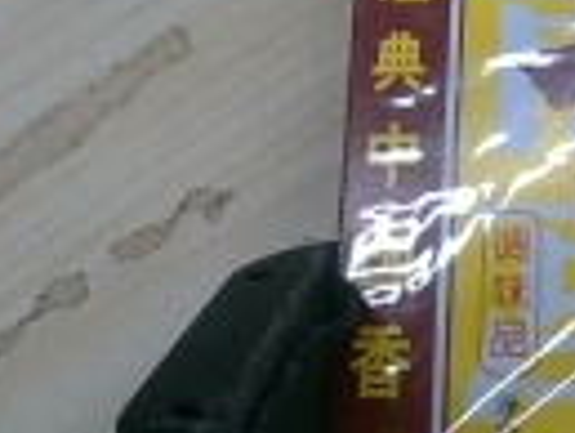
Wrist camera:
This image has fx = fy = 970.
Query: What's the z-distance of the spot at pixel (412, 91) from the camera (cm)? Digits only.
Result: 9.3
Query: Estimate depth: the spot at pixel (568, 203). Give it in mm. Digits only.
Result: 85
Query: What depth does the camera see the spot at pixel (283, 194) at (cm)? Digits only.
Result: 14.1
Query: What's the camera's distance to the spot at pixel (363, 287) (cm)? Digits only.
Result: 8.9
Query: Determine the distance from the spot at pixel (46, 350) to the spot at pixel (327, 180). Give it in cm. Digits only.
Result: 4.6
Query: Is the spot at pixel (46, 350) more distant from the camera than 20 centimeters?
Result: no
